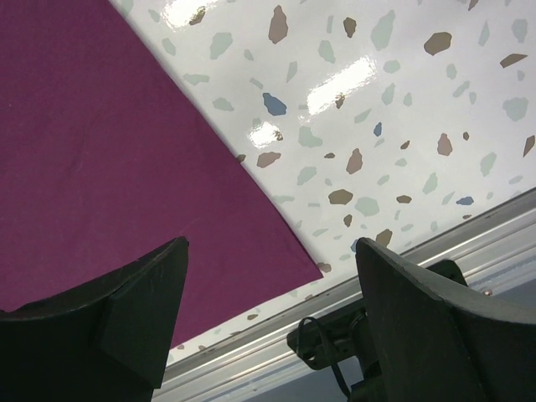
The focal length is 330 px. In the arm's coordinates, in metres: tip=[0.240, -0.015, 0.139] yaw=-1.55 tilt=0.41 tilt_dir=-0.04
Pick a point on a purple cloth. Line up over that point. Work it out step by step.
Purple cloth: pixel (114, 169)
Where the gripper would land: (269, 153)
Offset right in the picture ≈ -0.125 m
Offset up in the picture ≈ -0.010 m
Picture right, in the arm's axes = (cos(yaw), sin(yaw)) = (cos(-1.55), sin(-1.55)) = (0.021, -1.000)
Picture up, in the arm's axes = (-sin(yaw), cos(yaw)) = (1.000, 0.021)
Move = offset right × picture right + offset up × picture up = -0.125 × (0.021, -1.000) + (-0.010) × (1.000, 0.021) = (-0.013, 0.125) m
Target = tip + move = (0.240, -0.015) + (-0.013, 0.125) = (0.227, 0.110) m
Distance to move = √((-0.013)² + 0.125²) = 0.126 m
Lined up to begin with (within 0.02 m)? 0.126 ≥ 0.02, so no
